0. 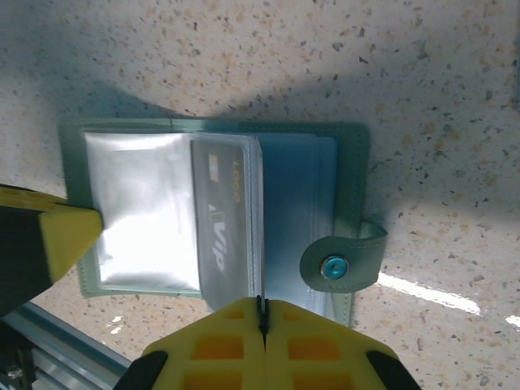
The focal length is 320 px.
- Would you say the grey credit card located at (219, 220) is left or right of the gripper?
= left
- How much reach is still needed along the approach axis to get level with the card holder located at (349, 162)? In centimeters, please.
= 6.0
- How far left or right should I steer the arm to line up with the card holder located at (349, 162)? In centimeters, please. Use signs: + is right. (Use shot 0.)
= 3.6
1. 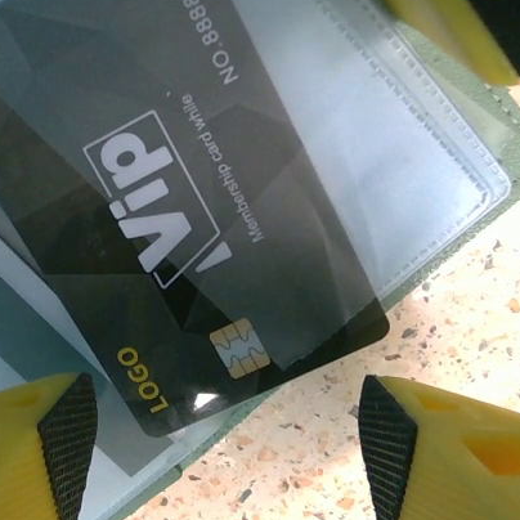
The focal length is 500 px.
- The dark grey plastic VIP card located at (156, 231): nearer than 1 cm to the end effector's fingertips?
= No.
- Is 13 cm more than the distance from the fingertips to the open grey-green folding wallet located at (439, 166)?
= Yes.
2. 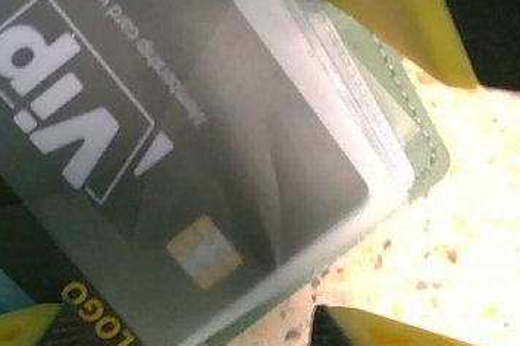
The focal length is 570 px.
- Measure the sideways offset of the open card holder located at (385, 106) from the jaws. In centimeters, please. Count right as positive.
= 3.3
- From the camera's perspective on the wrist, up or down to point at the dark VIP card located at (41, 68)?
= up
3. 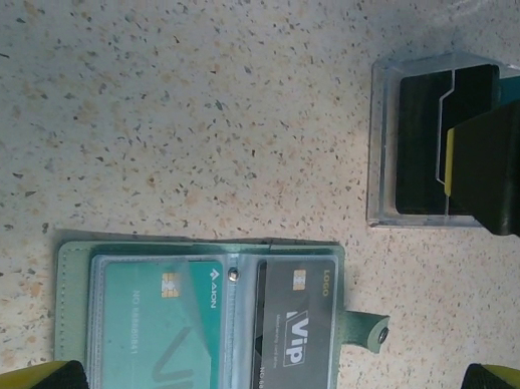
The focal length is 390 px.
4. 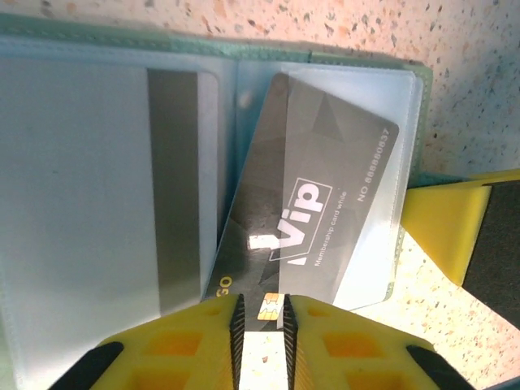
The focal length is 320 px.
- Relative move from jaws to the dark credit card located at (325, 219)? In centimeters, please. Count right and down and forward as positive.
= 2.1, -1.4, 2.9
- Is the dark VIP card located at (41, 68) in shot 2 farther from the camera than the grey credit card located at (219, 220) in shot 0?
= No.
